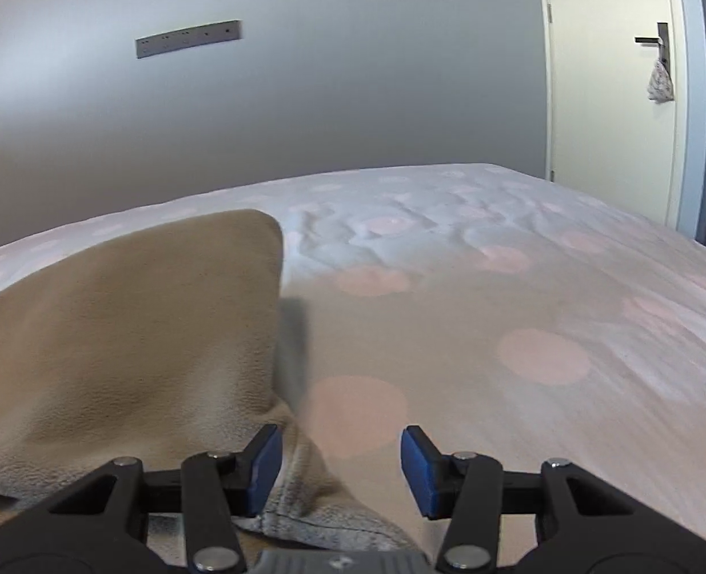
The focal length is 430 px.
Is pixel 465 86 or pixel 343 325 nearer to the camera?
pixel 343 325

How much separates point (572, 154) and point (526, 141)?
24.2cm

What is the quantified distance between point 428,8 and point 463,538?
199.2 cm

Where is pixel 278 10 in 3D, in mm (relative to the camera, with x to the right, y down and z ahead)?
(-286, -1117, 1435)

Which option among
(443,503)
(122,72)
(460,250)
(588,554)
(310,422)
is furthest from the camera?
(122,72)

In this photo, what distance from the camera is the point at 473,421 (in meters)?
0.229

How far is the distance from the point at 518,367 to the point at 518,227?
1.059 ft

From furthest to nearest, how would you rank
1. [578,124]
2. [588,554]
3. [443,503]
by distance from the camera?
[578,124] > [443,503] > [588,554]

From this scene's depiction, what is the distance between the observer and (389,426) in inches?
9.10

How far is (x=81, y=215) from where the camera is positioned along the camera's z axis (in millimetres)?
1506

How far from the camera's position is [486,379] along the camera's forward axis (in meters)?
0.262

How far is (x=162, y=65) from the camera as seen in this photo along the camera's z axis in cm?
139.8

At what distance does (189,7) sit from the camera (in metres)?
1.334

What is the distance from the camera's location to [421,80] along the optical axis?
66.65 inches

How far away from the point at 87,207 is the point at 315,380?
167.6cm

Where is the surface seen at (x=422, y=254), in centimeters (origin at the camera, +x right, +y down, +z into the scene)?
(7.6, -3.7, 46.8)

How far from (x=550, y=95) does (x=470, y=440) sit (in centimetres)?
215.7

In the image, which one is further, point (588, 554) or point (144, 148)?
point (144, 148)

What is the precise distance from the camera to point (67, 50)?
123.7cm

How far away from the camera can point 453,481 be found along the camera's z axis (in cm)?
8.7

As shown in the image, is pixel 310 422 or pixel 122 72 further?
pixel 122 72

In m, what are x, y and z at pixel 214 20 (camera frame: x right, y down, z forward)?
(-0.531, -1.063, 1.386)

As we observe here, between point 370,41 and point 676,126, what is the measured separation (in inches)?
49.16
